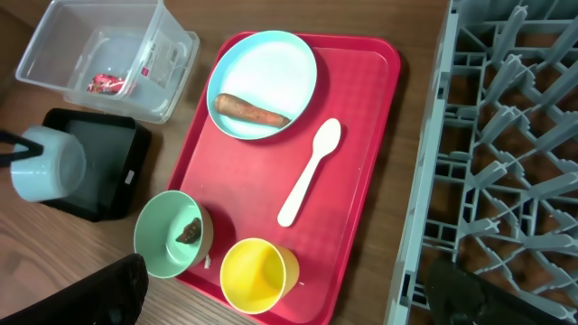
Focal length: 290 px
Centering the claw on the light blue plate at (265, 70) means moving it 4 cm to the left and 1 cm up.
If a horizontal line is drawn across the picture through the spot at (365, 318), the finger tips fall above it.
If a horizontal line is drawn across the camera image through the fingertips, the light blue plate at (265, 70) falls above it.
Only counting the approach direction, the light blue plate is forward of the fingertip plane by 42 cm.
